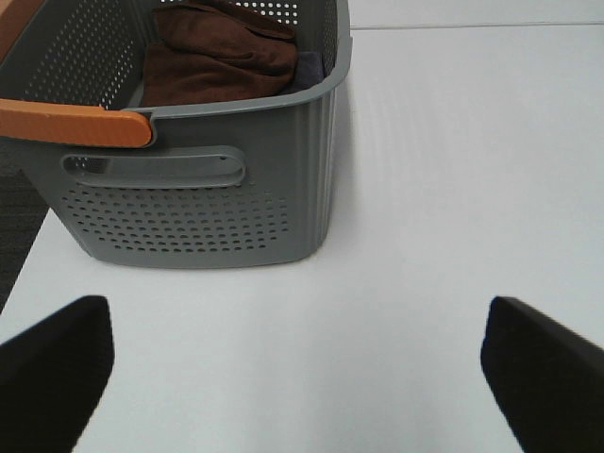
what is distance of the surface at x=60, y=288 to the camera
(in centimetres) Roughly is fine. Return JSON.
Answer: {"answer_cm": 39}
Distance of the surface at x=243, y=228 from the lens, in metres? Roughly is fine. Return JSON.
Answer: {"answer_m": 0.34}
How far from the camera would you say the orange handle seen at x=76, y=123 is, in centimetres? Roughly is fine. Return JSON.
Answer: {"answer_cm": 25}
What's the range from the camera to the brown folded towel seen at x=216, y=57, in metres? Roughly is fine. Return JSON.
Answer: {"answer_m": 0.49}
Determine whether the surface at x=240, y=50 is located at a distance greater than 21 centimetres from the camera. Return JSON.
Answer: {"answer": true}
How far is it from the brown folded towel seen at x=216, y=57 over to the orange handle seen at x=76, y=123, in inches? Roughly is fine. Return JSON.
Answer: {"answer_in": 10}
